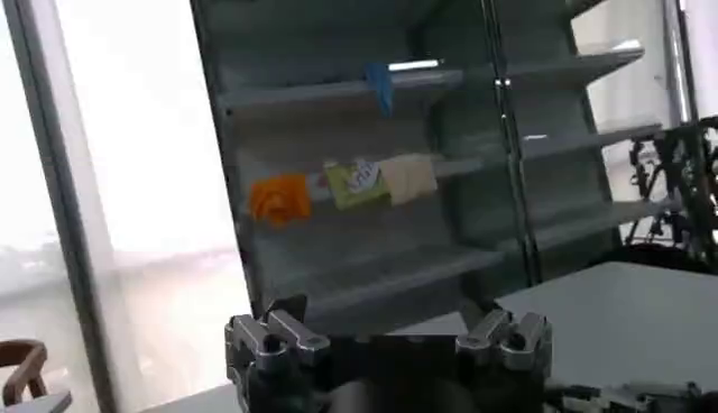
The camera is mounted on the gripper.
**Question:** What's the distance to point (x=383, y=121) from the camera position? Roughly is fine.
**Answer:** Maybe 1.7 metres.

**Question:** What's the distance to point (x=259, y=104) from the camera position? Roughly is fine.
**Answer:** Maybe 1.2 metres.

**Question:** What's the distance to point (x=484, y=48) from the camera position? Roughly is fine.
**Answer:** Maybe 1.3 metres.

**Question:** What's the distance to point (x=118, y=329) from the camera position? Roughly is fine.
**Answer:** Maybe 1.6 metres.

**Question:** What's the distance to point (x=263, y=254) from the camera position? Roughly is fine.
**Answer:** Maybe 1.5 metres.

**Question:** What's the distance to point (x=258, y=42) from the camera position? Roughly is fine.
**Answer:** Maybe 1.5 metres.

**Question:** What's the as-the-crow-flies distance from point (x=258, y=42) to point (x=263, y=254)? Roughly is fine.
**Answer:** 0.9 metres or so.

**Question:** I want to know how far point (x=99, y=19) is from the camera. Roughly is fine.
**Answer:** 1.5 metres.

